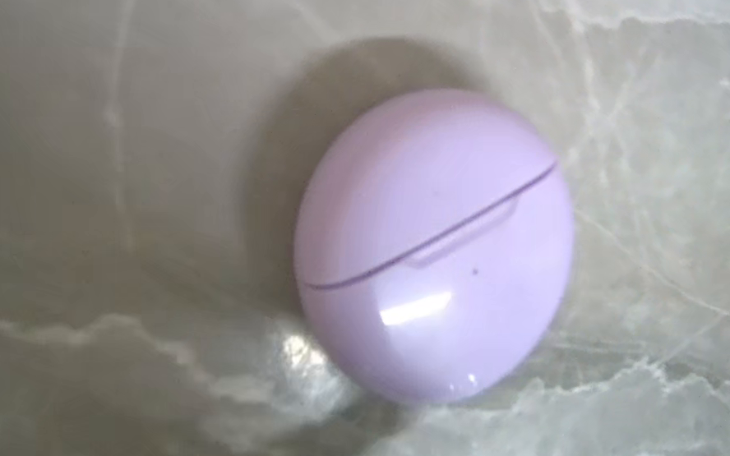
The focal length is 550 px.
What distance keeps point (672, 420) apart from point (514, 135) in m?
0.107

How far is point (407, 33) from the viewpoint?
9.6 cm

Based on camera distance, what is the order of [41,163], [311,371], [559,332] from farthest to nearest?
[559,332] > [311,371] > [41,163]

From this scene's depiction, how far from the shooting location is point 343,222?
81 millimetres

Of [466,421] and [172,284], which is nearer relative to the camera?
[172,284]

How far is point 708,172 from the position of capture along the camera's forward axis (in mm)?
134

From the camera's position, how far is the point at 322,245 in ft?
0.271

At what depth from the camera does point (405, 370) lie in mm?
86

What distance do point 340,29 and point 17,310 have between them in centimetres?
6.3

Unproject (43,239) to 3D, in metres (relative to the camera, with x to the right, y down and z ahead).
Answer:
(-0.046, 0.001, 0.081)

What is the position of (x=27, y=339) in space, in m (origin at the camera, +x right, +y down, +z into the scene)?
(-0.050, 0.015, 0.083)

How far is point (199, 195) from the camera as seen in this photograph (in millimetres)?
88

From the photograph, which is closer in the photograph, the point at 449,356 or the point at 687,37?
the point at 449,356

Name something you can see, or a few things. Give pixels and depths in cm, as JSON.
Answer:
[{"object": "lavender charging case", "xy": [433, 244], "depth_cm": 8.2}]

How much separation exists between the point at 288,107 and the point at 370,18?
20 mm

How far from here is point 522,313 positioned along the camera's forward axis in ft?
0.296

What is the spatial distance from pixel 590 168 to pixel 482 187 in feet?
0.154

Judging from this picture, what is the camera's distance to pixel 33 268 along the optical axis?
8.1 centimetres
